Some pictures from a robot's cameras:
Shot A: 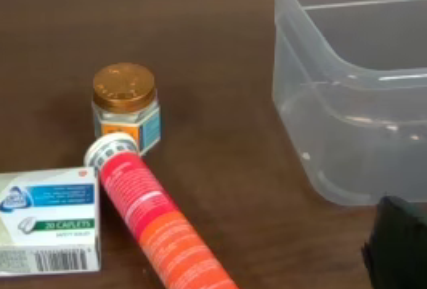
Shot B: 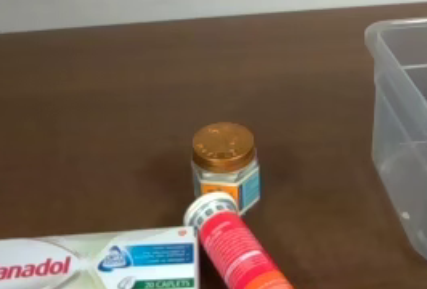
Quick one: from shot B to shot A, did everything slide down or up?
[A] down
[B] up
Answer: B
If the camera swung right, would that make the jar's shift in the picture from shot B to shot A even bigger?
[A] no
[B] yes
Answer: B
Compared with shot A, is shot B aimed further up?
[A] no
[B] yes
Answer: B
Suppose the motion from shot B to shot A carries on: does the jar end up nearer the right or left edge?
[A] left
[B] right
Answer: A
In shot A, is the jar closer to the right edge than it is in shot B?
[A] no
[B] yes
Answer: A
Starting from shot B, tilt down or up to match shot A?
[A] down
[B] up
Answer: A
